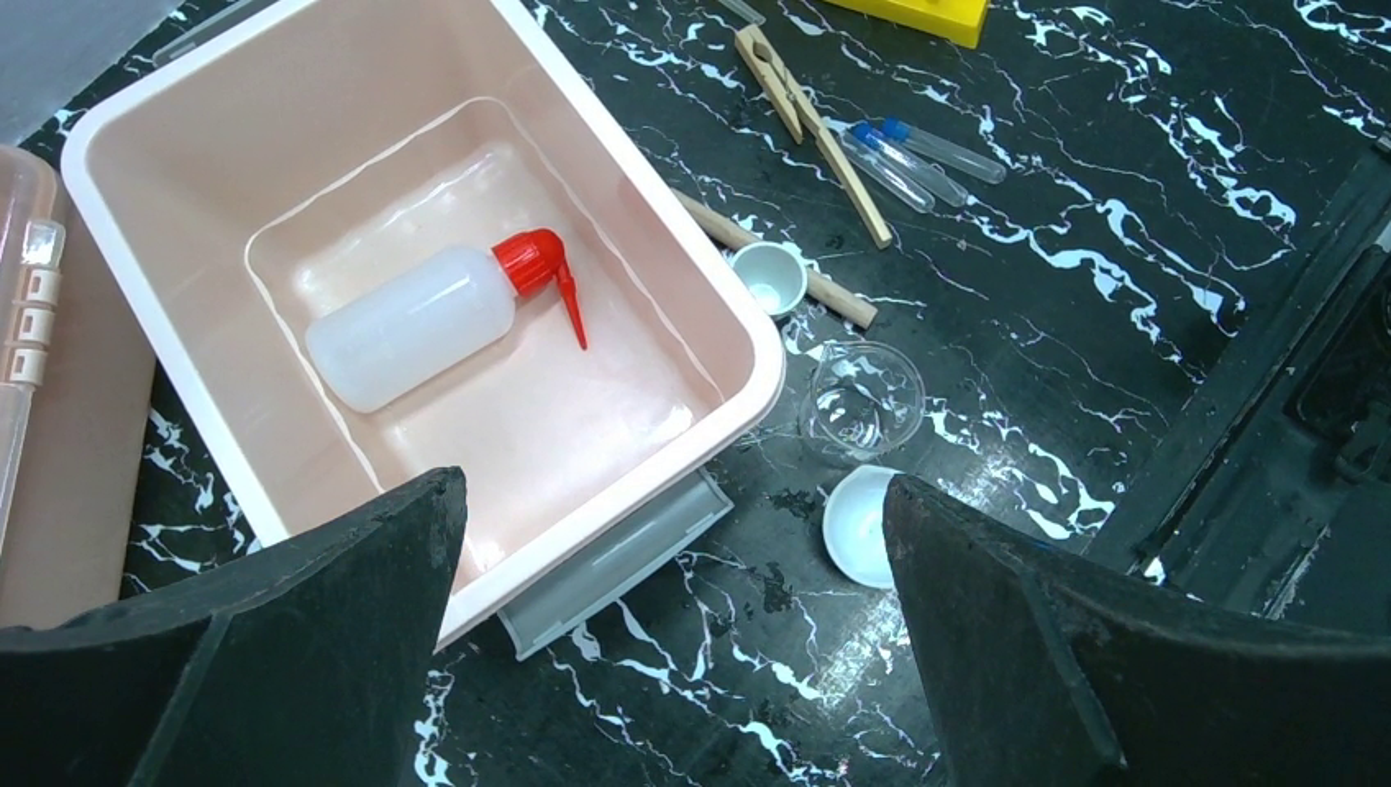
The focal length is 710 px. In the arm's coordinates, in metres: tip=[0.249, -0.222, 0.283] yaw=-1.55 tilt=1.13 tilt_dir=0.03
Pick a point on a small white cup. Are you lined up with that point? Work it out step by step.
Small white cup: pixel (770, 271)
Spot straight below the gripper: (679, 532)
Gap right in the image ≈ 0.050 m
Gap up in the image ≈ 0.156 m
Image right, in the arm's axes = (cos(yaw), sin(yaw)) = (cos(-1.55), sin(-1.55)) = (0.021, -1.000)
Image up, in the arm's axes = (-sin(yaw), cos(yaw)) = (1.000, 0.021)
Move = gap right · image right + gap up · image up = 0.050 · (0.021, -1.000) + 0.156 · (1.000, 0.021) = (0.157, -0.047) m
Goal = tip + move = (0.249, -0.222) + (0.157, -0.047) = (0.406, -0.269) m
Distance to move = √(0.157² + (-0.047)²) = 0.164 m
Lined up (within 0.02 m)? 0.164 ≥ 0.02, so no
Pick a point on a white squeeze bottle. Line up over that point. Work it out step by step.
White squeeze bottle: pixel (442, 310)
Spot straight below the gripper: (679, 532)
Gap right in the image ≈ -0.132 m
Gap up in the image ≈ 0.126 m
Image right, in the arm's axes = (cos(yaw), sin(yaw)) = (cos(-1.55), sin(-1.55)) = (0.021, -1.000)
Image up, in the arm's axes = (-sin(yaw), cos(yaw)) = (1.000, 0.021)
Move = gap right · image right + gap up · image up = -0.132 · (0.021, -1.000) + 0.126 · (1.000, 0.021) = (0.123, 0.135) m
Goal = tip + move = (0.249, -0.222) + (0.123, 0.135) = (0.372, -0.087) m
Distance to move = √(0.123² + 0.135²) = 0.183 m
Already lined up (within 0.02 m)? 0.183 ≥ 0.02, so no
